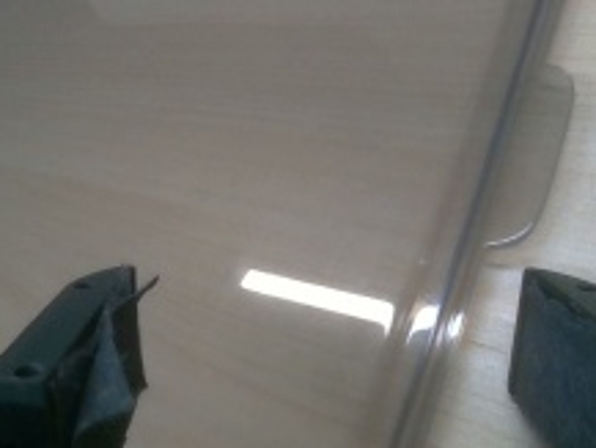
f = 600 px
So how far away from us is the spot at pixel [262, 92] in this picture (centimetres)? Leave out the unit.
17.8
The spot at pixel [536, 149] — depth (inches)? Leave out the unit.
5.3
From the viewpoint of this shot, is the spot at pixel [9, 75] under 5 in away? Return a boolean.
False
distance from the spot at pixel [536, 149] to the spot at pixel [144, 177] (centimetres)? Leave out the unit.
11.0
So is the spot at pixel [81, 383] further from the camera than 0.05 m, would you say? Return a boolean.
True
